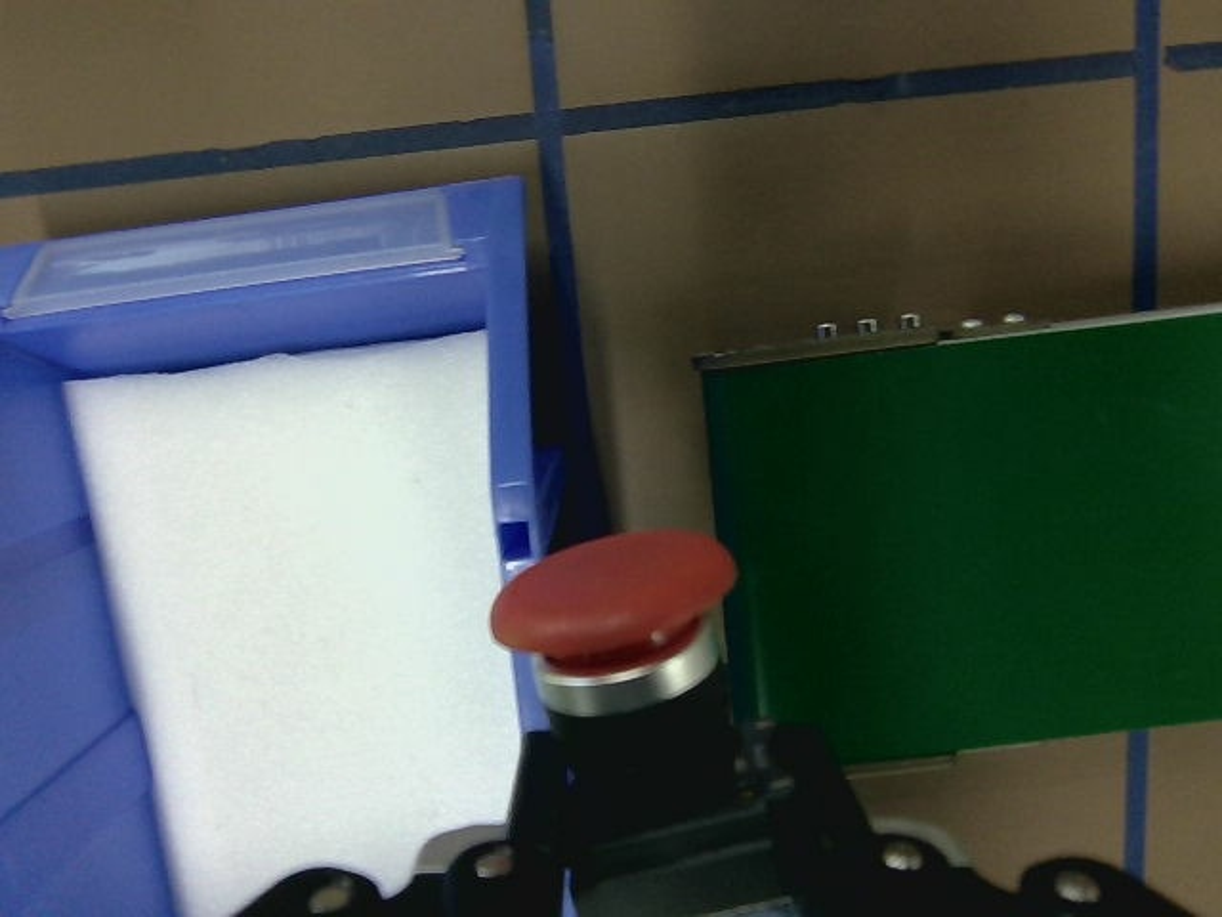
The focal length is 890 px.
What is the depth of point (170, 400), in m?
0.34
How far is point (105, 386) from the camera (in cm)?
34.1
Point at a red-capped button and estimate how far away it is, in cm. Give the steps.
Location: (621, 597)
Endpoints: (495, 634), (734, 566)
Size in pixels = sqrt((734 - 495)^2 + (634 - 566)^2) = 248 px
Physical size ≈ 4.2 cm
Distance from the camera = focal length * physical size / size in pixels = 890 * 4.2 / 248 = 15.1 cm
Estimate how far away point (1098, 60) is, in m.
0.35
